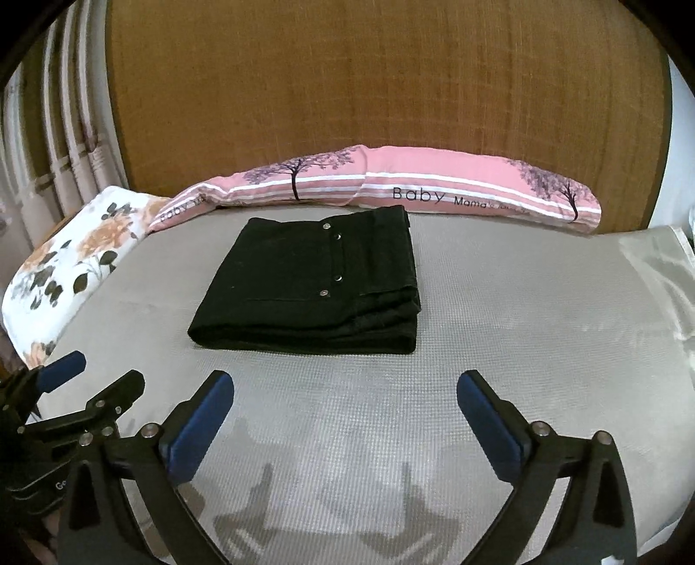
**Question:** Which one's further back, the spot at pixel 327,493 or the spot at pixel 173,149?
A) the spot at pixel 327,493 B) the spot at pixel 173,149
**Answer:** B) the spot at pixel 173,149

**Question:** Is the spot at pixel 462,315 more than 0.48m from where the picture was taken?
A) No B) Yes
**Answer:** A) No

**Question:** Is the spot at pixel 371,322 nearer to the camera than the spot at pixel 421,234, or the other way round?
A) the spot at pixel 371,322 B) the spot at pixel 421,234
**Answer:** A) the spot at pixel 371,322

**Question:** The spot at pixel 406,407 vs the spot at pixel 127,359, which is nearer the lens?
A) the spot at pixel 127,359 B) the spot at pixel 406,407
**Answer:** B) the spot at pixel 406,407

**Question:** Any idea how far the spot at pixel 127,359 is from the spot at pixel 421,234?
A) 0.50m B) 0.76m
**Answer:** A) 0.50m

